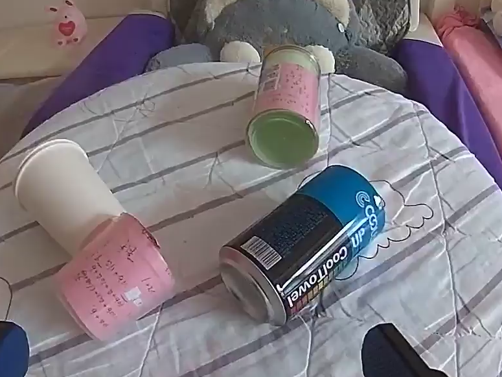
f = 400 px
Sweeping upward from the bottom border of the picture, would the white paper cup seen at <57, 186> be reached before the pink cup seen at <119, 277>?
[A] yes
[B] no
-> [B]
Measuring distance in pixels from the image's bottom edge, which of the white paper cup seen at <57, 186> or the pink cup seen at <119, 277> is farther?
[A] the white paper cup
[B] the pink cup
-> [A]
Would the pink cup seen at <119, 277> get closer to the centre if the camera's view shifted right?
[A] yes
[B] no
-> [B]
